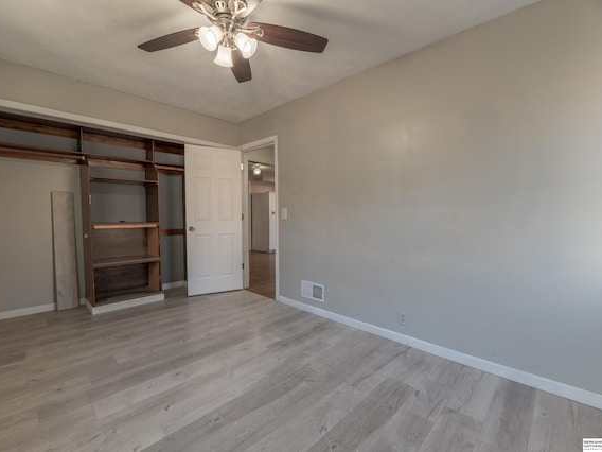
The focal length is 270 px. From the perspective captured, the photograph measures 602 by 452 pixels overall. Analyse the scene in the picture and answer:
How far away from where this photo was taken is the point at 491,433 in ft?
4.92

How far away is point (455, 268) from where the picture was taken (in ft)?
7.29

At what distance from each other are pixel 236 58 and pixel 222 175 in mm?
2251

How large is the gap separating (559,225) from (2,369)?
4143 mm

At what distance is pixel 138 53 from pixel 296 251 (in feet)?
8.56

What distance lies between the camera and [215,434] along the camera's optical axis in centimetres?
145

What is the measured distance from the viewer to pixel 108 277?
3667mm

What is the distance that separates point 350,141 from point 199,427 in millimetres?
2681

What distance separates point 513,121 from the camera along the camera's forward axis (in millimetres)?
1930

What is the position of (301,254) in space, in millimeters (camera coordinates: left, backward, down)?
(-1, -3402, 358)

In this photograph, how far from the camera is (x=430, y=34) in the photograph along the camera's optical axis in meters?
2.16

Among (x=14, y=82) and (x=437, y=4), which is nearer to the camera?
(x=437, y=4)

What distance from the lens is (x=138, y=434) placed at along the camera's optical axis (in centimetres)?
143

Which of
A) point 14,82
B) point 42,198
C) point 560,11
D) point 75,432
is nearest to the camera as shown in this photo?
point 75,432

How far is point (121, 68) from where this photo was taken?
2.63 m

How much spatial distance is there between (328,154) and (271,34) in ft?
4.82

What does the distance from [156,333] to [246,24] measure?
2.82 meters

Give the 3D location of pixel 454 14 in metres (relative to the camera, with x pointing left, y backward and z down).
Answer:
(-1.10, -1.94, -1.52)

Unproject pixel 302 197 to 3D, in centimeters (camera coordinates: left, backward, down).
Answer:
(-1, -335, -36)

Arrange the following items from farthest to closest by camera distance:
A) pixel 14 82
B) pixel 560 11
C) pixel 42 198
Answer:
1. pixel 42 198
2. pixel 14 82
3. pixel 560 11

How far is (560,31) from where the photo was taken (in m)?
1.76

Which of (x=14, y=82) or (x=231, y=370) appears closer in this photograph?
(x=231, y=370)

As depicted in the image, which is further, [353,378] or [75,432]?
[353,378]
